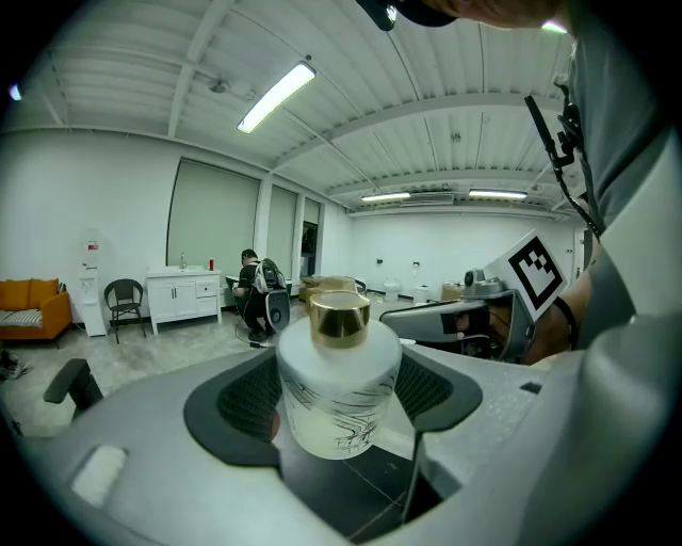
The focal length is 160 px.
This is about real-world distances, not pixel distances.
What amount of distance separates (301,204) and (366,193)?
1811 mm

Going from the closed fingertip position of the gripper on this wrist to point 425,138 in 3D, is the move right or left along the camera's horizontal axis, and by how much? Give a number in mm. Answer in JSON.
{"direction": "right", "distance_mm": 1266}

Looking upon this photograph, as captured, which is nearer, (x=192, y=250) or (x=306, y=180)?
(x=192, y=250)

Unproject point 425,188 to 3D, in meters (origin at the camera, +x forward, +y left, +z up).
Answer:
(3.437, -2.131, 2.036)

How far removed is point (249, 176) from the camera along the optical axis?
271.6 centimetres

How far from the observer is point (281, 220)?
11.555 ft

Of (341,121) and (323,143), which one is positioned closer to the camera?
(341,121)

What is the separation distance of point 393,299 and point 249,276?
391.1cm

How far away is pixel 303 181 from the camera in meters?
3.434

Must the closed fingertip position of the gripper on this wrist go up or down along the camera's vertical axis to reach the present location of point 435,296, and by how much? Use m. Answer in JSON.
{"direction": "down", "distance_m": 0.710}

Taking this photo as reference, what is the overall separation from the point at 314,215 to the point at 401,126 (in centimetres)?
314.3

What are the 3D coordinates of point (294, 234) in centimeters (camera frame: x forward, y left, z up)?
(384.0, 109.9, 90.5)

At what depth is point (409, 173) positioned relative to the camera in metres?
2.922

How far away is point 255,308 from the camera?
1.757 metres

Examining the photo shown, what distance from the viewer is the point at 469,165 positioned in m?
2.143

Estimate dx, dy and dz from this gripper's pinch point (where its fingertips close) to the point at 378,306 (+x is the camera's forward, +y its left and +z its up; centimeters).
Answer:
(375.3, -97.1, -83.7)

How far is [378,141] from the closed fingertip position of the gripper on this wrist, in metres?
2.942

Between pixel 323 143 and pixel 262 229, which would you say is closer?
pixel 323 143

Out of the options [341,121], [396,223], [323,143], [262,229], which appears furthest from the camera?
[396,223]

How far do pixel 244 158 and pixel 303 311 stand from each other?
10.091ft

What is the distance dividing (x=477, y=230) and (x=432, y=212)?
1.386 meters

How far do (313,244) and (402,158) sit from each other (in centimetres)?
304.9

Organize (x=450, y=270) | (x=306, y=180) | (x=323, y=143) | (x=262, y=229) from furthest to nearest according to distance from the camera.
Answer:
1. (x=450, y=270)
2. (x=306, y=180)
3. (x=262, y=229)
4. (x=323, y=143)

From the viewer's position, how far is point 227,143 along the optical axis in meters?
1.963

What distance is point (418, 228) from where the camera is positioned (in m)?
4.426

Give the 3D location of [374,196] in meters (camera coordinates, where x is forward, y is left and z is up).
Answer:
(3.629, -0.851, 1.783)

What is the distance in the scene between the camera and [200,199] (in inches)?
82.35
